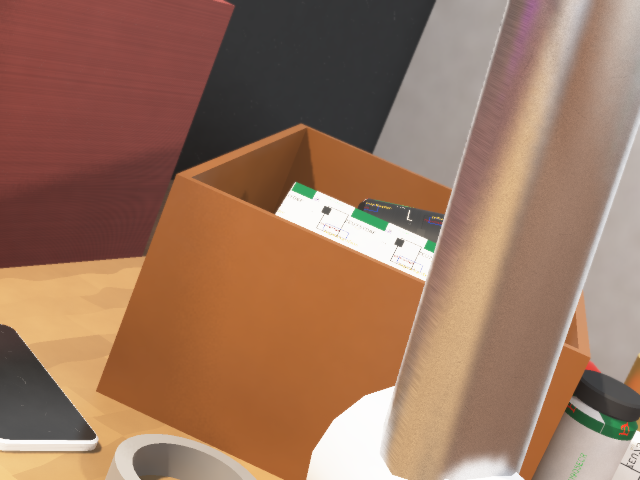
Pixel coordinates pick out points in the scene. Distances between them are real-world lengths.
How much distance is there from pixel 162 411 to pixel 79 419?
0.246ft

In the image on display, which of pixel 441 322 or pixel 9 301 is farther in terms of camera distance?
pixel 9 301

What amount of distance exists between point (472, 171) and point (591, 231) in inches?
2.24

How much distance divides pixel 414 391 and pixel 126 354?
0.335 metres

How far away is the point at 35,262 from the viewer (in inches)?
50.54

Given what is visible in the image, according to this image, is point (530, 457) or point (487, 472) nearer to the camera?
point (487, 472)

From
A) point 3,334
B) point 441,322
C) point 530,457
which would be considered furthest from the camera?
point 3,334

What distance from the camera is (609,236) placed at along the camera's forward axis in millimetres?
4038

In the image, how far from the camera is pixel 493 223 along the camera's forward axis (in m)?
0.487

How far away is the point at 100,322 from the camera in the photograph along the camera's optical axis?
93.7 centimetres

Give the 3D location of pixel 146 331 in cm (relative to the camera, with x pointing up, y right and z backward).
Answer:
(-6.4, -12.1, -80.2)

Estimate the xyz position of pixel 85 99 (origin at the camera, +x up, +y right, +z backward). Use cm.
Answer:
(15.0, -25.1, -122.7)

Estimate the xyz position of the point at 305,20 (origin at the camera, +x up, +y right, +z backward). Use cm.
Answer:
(86.3, -5.7, -451.3)

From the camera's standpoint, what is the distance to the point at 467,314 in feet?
1.643

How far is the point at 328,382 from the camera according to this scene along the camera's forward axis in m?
0.783

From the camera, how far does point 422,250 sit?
900 millimetres

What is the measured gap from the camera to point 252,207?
2.530 feet

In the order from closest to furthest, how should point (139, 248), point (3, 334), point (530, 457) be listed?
point (530, 457) → point (3, 334) → point (139, 248)

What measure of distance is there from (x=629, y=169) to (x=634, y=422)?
10.753 feet

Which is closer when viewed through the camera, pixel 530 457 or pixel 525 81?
pixel 525 81

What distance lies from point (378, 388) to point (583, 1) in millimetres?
384

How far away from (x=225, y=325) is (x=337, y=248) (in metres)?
0.097

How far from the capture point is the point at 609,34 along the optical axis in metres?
0.453
